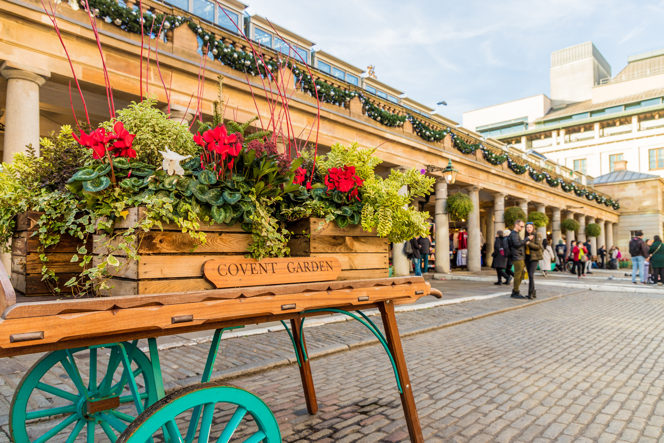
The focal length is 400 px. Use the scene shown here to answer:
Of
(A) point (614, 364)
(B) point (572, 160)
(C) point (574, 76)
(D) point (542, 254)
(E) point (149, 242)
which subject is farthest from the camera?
(C) point (574, 76)

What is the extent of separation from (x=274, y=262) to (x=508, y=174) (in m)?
21.6

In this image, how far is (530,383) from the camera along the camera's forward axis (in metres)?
3.99

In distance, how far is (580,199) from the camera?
31047 mm

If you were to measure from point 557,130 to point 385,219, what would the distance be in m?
63.9

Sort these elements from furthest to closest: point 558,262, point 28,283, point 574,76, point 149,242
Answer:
point 574,76, point 558,262, point 28,283, point 149,242

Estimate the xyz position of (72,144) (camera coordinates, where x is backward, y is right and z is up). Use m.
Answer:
(-2.05, -1.31, 0.39)

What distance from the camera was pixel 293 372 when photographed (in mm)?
4312

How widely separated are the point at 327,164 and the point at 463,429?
7.11 ft

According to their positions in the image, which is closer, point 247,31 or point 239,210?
point 239,210

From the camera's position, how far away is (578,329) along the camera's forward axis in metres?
6.71

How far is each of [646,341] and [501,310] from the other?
2812mm

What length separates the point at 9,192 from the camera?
2.04 metres

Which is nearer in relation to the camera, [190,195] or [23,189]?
[190,195]

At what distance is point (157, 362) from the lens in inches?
65.1

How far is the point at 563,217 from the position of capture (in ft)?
107

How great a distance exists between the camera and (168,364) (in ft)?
14.3

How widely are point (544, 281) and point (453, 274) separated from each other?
3.34 meters

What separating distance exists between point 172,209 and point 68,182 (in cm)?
44

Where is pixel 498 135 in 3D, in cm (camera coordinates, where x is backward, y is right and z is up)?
(-6400, 2630, 1357)

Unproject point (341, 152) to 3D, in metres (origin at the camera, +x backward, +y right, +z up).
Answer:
(-2.46, 0.06, 0.42)

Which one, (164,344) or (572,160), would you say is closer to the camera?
(164,344)

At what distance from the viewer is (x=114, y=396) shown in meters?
2.22
